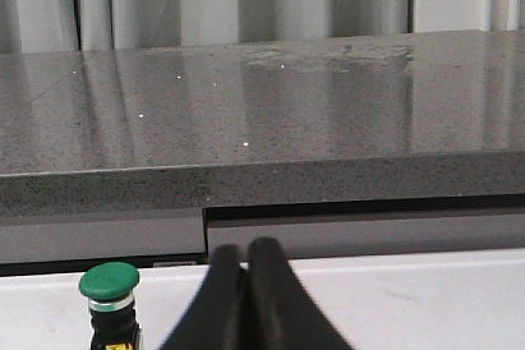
- What distance lies between the green button located at <106, 282> and the tips of the gripper?
- About 30.4 cm straight-line.
